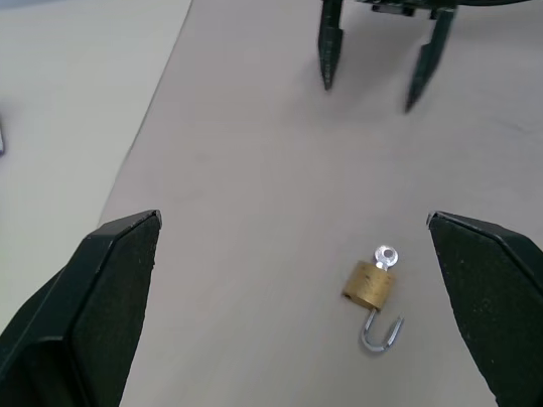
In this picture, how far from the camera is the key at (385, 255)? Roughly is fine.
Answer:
24cm.
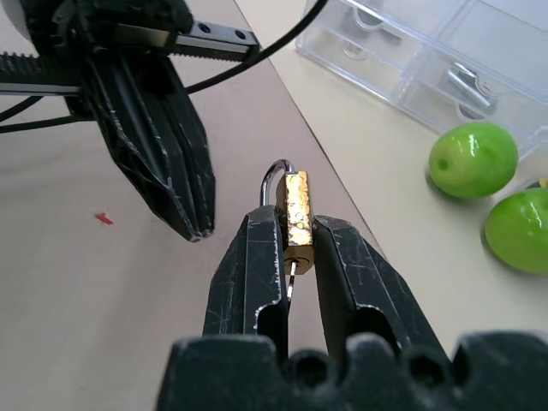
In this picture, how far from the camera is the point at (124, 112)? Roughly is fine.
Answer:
11cm.
